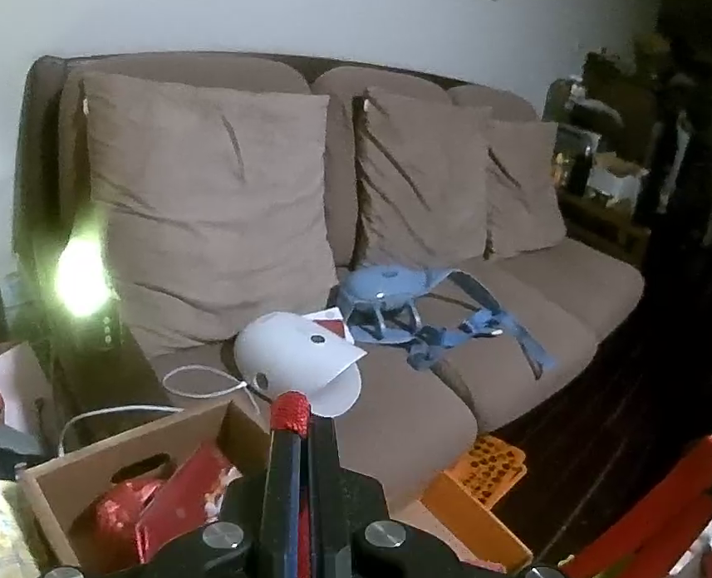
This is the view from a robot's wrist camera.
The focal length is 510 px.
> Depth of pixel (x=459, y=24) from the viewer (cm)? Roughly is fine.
I'd estimate 171 cm.
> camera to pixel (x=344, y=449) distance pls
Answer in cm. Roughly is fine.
78 cm.
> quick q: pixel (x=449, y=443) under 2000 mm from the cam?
yes
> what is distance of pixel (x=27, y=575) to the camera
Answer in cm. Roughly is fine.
About 31 cm.
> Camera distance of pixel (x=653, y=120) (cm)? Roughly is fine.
It's about 247 cm away.
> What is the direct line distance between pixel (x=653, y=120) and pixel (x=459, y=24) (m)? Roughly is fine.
roughly 1.53 m
